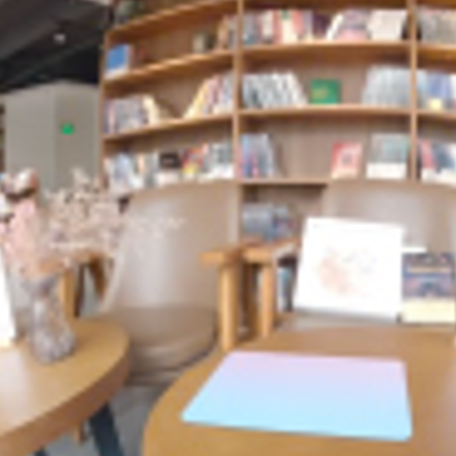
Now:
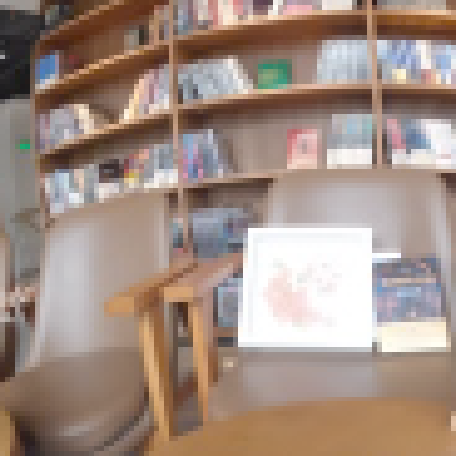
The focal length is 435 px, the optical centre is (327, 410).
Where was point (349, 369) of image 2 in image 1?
[379, 328]
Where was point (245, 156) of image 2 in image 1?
[293, 162]
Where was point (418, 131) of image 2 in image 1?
[447, 154]
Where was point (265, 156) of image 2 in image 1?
[311, 164]
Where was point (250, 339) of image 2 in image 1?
[303, 302]
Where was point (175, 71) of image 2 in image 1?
[239, 79]
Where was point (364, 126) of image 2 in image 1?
[400, 145]
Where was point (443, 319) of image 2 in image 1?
[453, 300]
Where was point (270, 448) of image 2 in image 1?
[334, 344]
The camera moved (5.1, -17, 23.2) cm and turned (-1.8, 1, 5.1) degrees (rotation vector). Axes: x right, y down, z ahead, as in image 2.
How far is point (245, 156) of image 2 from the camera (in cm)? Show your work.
In image 1: (293, 162)
Lens distortion: too large to triangulate
Depth ≈ 183.6 cm
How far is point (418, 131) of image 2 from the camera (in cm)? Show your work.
In image 1: (447, 154)
Lens distortion: too large to triangulate
Depth ≈ 149.1 cm
